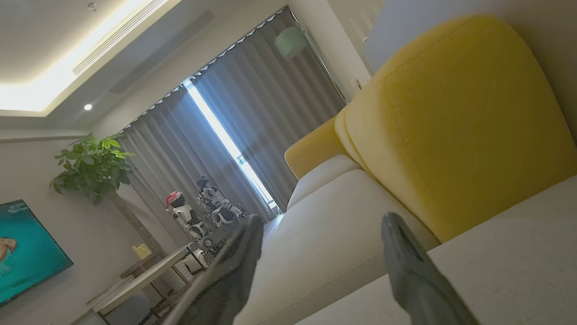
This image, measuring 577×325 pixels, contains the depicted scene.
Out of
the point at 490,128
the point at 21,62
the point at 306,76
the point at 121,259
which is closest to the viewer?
the point at 490,128

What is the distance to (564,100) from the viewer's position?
50.8 cm

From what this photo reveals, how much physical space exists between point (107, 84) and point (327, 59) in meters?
2.603

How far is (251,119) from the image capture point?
399.0cm

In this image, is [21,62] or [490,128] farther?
[21,62]

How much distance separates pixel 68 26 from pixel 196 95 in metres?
1.439

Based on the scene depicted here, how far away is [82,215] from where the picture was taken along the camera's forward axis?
10.725ft

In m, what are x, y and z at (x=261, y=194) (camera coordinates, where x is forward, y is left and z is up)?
(4.066, 0.368, -0.447)

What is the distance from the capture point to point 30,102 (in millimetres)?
3233

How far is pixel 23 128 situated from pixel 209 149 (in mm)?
1901

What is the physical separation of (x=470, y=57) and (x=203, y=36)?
3.932 m

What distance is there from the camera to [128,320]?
2.503m

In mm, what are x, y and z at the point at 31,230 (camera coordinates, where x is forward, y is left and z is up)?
(2639, 2207, -590)

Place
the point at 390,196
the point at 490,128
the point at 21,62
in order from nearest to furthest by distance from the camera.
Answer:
1. the point at 490,128
2. the point at 390,196
3. the point at 21,62

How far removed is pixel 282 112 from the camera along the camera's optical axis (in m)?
3.928

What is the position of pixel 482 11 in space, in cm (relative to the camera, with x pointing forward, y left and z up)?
(62.5, -41.5, 32.4)

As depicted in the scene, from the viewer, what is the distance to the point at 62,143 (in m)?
3.724

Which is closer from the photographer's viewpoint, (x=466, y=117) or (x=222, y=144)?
(x=466, y=117)

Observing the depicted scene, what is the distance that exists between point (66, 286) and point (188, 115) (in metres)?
2.347

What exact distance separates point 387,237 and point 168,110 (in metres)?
4.410

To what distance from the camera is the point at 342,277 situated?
64.1 centimetres

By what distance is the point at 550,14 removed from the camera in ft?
1.518

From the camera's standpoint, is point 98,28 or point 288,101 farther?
point 288,101
